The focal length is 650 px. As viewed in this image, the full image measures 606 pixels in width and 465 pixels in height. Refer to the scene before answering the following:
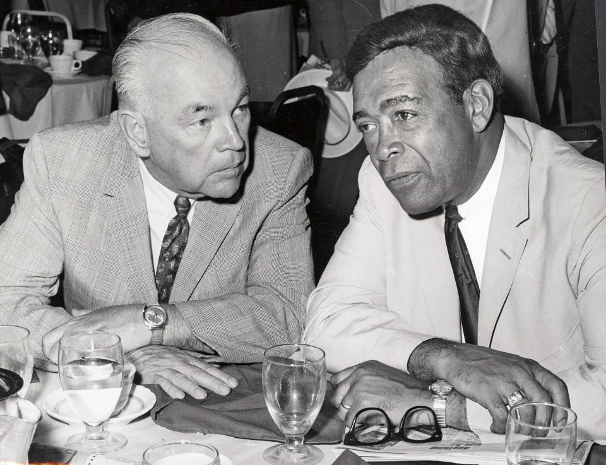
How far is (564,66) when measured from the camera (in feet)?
5.22

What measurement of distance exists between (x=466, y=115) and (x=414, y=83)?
6.7 inches

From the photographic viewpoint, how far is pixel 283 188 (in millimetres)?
1887

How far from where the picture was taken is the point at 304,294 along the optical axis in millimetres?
1796

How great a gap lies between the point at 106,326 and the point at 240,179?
21.7 inches

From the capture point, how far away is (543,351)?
1574 millimetres

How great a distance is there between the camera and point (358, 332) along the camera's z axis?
4.93ft

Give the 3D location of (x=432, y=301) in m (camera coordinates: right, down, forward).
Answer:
(0.34, 0.18, 1.70)

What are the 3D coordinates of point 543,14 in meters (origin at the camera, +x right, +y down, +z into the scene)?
(0.67, -0.61, 1.81)

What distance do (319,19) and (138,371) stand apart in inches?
74.8

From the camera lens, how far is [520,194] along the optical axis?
5.01 feet

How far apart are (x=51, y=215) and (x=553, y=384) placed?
135 centimetres

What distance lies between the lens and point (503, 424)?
116cm

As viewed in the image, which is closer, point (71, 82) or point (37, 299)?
point (37, 299)

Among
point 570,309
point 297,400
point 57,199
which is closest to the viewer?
point 297,400

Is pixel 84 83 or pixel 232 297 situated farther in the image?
pixel 84 83

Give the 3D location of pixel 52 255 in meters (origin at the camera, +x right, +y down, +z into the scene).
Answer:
(-0.70, 0.06, 1.80)

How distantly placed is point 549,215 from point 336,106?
62.2 inches

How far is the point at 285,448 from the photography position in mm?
958

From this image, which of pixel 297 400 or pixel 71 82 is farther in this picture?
pixel 71 82

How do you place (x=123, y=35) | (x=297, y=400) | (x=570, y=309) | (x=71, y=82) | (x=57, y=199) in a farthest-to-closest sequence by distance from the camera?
1. (x=123, y=35)
2. (x=71, y=82)
3. (x=57, y=199)
4. (x=570, y=309)
5. (x=297, y=400)

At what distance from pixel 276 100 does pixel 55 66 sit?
2.02m

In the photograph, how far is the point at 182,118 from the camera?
1700 mm
